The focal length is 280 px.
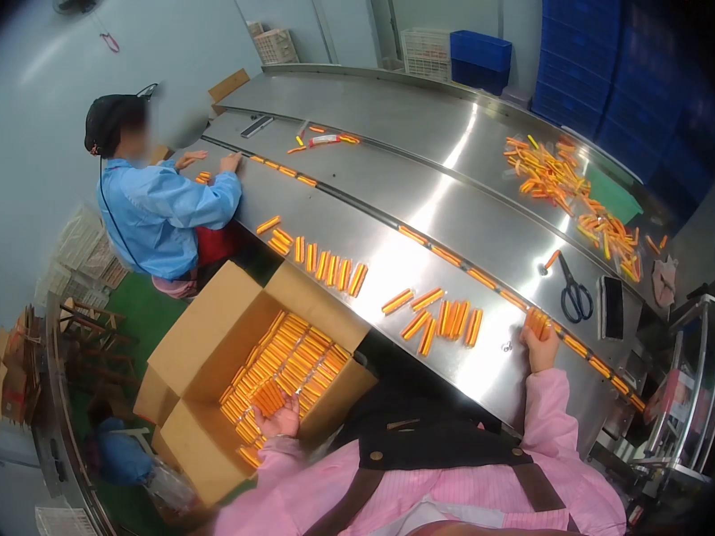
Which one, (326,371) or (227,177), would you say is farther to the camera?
(227,177)

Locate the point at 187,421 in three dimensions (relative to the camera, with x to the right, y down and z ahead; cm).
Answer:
(-46.7, 42.3, 56.6)

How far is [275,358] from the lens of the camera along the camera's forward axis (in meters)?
0.806

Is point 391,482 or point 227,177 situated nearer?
point 391,482

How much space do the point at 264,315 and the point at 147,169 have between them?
0.586 m

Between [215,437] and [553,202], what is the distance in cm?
114.1

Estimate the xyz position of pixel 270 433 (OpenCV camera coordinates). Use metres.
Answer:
(-0.191, 0.369, 0.510)

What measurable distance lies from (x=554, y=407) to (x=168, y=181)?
107.6cm

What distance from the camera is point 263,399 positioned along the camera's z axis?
0.522 m

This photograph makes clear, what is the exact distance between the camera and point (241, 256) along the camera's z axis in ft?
3.429

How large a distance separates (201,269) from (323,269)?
1.926 ft

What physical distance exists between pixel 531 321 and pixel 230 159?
3.622ft

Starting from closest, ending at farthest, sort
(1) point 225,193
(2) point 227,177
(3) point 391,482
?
(3) point 391,482 < (1) point 225,193 < (2) point 227,177

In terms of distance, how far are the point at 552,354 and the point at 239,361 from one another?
879mm

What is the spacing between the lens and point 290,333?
825mm

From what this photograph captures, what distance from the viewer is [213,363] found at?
2.235 ft

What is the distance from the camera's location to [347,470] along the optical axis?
254 mm

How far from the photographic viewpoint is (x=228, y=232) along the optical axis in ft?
3.269

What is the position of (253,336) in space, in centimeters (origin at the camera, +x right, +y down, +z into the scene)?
(-33.0, 21.8, 80.9)

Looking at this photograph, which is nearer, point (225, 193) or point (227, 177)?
point (225, 193)

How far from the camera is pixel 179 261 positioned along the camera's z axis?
0.772 m

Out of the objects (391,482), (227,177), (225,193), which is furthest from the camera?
(227,177)

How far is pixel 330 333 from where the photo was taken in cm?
65.4
